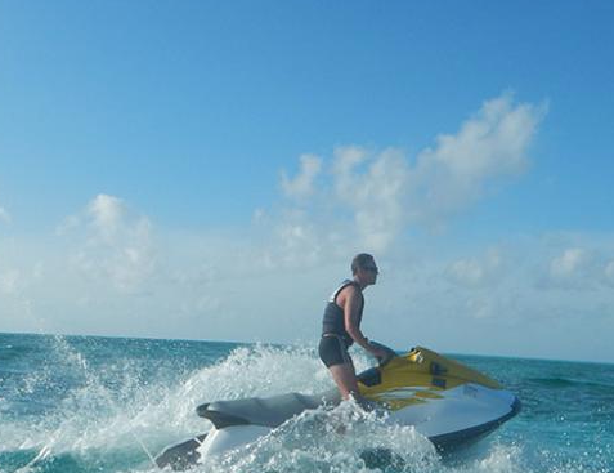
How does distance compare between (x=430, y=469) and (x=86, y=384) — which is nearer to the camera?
(x=430, y=469)

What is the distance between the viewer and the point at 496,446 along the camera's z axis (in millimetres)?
9134

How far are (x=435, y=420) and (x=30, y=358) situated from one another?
29293mm

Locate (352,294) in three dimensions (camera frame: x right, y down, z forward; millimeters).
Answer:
(503, 660, 7930)

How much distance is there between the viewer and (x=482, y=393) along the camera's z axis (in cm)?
824

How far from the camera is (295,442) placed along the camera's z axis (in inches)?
302

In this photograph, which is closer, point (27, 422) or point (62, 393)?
point (27, 422)

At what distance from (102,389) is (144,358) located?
17052 millimetres

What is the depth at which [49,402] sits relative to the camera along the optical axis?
53.1 feet

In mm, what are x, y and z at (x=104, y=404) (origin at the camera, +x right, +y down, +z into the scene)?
(-4072, 3442, 14781)

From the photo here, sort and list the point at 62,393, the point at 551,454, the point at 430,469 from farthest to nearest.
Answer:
the point at 62,393 > the point at 551,454 > the point at 430,469

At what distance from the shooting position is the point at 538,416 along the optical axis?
17.0 metres

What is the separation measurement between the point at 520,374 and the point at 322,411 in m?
36.0

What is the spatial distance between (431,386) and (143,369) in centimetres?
1759

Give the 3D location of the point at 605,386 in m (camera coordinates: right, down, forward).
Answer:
(13.20, 6.66, 31.05)

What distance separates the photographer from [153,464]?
8.48 metres

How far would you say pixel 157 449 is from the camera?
10420 mm

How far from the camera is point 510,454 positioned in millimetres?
8950

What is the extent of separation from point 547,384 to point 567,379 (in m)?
6.28

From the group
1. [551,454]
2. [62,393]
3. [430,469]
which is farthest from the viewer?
[62,393]

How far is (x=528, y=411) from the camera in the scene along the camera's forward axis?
17841mm

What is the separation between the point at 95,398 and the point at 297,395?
9385mm

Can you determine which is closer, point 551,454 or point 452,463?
point 452,463
